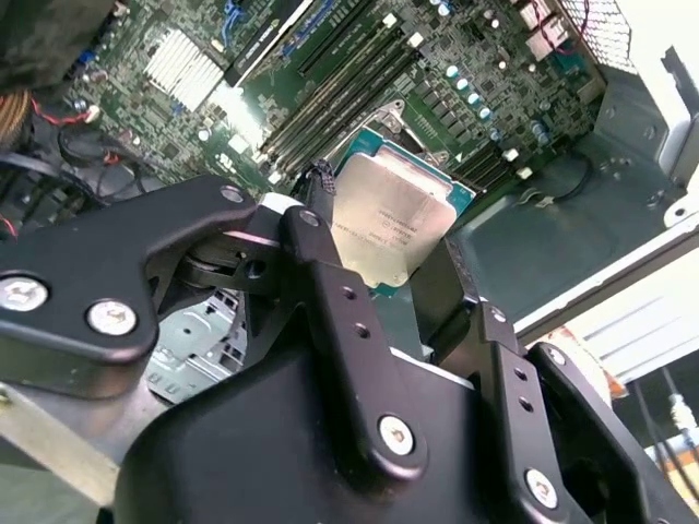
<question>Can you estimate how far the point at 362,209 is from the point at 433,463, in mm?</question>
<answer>92 mm</answer>
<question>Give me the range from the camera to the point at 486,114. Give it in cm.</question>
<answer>32.8 cm</answer>
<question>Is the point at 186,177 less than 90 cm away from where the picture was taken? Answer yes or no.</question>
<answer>yes</answer>
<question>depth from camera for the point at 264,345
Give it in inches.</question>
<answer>3.9 in</answer>
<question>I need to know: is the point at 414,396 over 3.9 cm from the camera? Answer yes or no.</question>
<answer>yes</answer>
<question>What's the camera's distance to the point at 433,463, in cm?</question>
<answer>7.2 cm</answer>
